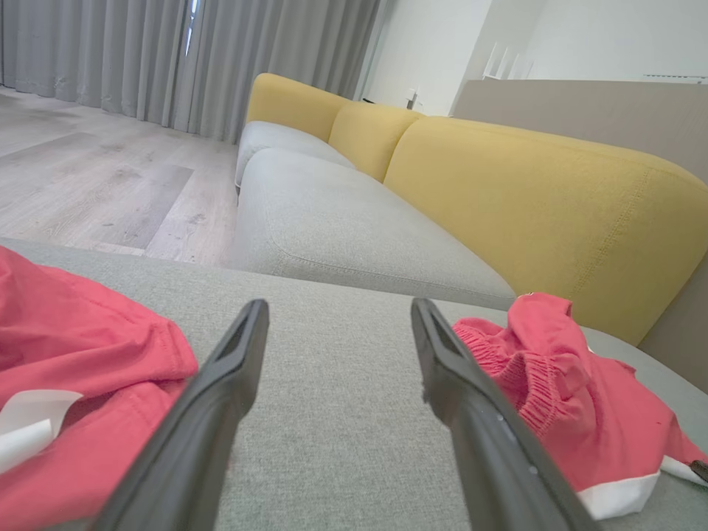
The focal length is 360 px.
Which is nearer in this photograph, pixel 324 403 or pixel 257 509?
pixel 257 509

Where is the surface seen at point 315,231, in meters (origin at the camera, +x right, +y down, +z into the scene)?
(-0.072, -0.062, 0.662)

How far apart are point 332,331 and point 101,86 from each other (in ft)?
11.926

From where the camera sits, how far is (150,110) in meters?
3.044

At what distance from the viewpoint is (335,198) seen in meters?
0.882

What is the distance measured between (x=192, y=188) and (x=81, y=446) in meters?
1.849

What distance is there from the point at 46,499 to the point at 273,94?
107.89 inches

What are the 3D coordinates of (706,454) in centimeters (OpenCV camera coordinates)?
(33.9, 18.1, 33.4)

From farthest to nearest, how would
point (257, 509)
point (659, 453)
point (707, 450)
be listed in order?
point (707, 450)
point (659, 453)
point (257, 509)

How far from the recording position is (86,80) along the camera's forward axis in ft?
9.279

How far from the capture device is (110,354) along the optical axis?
0.585 feet

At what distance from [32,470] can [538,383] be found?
0.834 ft

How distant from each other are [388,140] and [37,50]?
2995 millimetres

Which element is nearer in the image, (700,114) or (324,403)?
(324,403)

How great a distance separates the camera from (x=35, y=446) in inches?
5.17

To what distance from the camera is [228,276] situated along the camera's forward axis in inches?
14.30

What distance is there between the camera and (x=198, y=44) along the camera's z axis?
295.5cm

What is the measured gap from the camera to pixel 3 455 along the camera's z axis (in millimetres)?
122

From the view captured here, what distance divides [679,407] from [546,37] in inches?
72.14

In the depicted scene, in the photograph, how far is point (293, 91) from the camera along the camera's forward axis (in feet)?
8.272

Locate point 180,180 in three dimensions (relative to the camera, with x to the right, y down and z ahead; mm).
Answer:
(-900, -442, 1839)

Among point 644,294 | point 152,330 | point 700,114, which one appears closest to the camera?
point 152,330

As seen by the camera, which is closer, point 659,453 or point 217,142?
point 659,453
